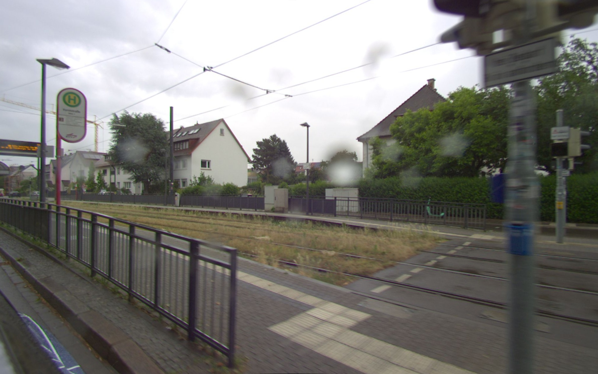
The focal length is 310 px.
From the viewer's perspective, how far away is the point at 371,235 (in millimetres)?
10742

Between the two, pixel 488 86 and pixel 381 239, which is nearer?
pixel 488 86

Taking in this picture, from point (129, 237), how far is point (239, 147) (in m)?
43.7

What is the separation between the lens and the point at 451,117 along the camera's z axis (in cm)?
2039

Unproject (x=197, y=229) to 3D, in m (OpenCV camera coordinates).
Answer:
(-3.81, 1.68, 12.30)

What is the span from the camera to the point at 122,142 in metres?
41.6

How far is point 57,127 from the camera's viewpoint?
22.0 feet

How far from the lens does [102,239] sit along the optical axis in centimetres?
796

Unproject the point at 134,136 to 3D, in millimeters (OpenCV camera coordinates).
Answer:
(-21900, -6563, 42604)

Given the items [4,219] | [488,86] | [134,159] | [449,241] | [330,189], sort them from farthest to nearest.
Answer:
1. [134,159]
2. [330,189]
3. [4,219]
4. [449,241]
5. [488,86]

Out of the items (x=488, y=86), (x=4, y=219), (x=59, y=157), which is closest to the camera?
(x=488, y=86)

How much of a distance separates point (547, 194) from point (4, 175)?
3035cm

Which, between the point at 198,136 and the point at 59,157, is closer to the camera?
the point at 59,157

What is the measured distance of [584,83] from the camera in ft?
5.79

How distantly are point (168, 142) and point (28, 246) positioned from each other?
128 ft

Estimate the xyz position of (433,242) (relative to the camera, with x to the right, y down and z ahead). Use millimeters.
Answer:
(4156, 1639, 9268)

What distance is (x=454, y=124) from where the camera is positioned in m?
18.9

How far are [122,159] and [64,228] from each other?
4269cm

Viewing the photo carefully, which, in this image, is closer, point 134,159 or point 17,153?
point 17,153

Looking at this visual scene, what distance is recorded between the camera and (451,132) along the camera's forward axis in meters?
18.8

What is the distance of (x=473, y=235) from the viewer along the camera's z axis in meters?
10.3

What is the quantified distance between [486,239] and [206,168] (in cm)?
4163

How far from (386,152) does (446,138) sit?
3.77 m
